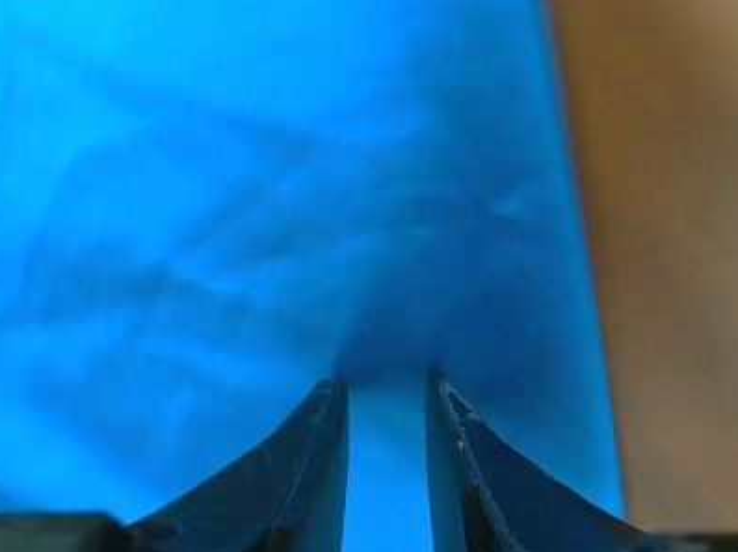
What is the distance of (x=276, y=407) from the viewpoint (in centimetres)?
16.5

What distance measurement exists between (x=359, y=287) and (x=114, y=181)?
55 mm

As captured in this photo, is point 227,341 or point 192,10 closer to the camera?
point 192,10

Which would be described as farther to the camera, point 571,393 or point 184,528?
point 571,393

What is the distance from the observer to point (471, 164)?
0.130 m

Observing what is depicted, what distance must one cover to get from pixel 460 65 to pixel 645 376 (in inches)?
2.67

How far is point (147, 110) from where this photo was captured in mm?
143

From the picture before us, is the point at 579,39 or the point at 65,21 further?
the point at 65,21

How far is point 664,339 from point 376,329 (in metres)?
0.056

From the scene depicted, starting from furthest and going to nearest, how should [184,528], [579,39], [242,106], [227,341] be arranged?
[227,341] > [242,106] > [579,39] > [184,528]

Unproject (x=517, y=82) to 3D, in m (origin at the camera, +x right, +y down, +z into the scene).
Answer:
(0.025, -0.032, 0.121)

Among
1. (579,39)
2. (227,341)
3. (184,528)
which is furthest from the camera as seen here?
(227,341)

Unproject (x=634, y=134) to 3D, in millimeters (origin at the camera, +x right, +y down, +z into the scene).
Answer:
(43, -23, 118)

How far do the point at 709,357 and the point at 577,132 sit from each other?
0.163 feet

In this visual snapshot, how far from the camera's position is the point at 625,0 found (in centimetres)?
11.0

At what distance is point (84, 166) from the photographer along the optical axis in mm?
152

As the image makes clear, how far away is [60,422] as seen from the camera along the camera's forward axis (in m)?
0.188

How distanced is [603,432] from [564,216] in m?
0.047

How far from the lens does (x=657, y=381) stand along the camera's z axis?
0.452 ft

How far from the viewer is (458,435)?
0.359 ft

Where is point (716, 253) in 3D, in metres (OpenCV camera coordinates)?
(0.060, -0.004, 0.124)

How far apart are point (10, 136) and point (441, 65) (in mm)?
93

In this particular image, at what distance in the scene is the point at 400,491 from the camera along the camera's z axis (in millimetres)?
165
